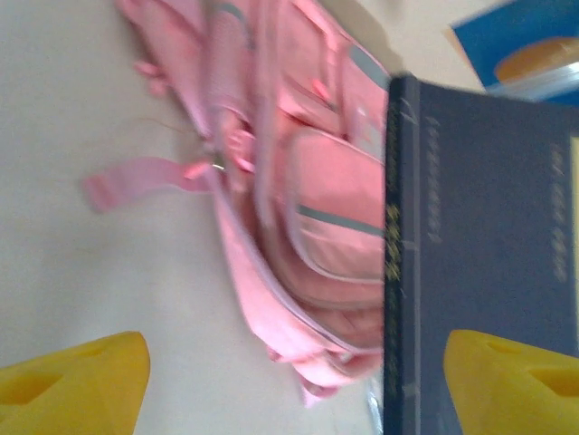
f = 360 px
distance from pixel (219, 68) to pixel (306, 140) (centimeters): 10.2
distance from pixel (419, 52) to pixel (3, 190) (centimeters): 71.4
distance from pixel (173, 377) to pixel (85, 246) (centimeters): 11.8
